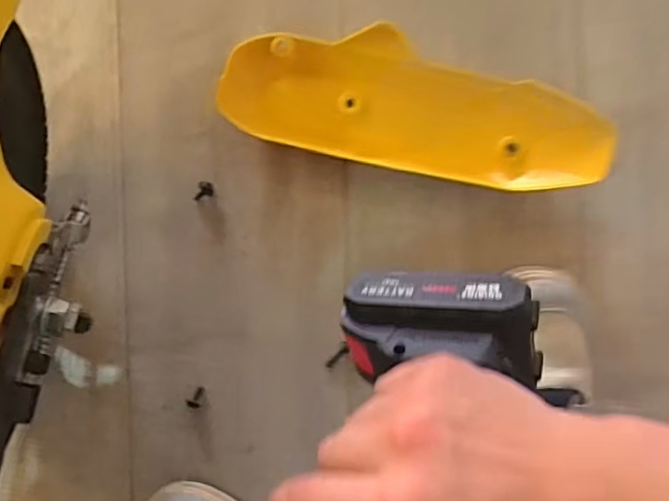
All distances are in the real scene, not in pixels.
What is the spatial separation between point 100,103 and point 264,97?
0.156 metres

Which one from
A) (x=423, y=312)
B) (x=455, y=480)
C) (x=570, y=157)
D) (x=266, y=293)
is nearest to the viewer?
(x=455, y=480)

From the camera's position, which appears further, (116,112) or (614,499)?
(116,112)

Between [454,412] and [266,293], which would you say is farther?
[266,293]

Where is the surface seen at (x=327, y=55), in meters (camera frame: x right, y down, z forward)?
(-0.006, -0.160, 0.494)

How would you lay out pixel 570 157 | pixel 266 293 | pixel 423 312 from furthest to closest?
pixel 266 293
pixel 570 157
pixel 423 312

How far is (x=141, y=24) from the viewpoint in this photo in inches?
20.93

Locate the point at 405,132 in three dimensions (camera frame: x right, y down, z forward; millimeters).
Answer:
(59, -98, 503)

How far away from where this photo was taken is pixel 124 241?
54.2 cm

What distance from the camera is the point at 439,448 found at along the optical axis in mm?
236

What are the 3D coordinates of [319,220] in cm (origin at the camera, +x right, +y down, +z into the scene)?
(-1.3, -2.6, 52.4)

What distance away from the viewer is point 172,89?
0.531 meters

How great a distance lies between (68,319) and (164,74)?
0.254m

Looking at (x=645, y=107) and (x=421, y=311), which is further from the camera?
(x=645, y=107)

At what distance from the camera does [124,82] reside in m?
0.536

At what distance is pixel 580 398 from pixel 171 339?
0.343 meters

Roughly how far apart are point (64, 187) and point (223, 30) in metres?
0.198

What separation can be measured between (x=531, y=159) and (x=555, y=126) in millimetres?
31

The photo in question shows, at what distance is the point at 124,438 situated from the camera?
55.1 centimetres

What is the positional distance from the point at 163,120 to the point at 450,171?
0.840 feet

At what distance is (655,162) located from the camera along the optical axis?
510mm

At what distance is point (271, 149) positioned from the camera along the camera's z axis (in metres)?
0.518

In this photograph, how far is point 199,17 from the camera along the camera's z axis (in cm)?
52.1
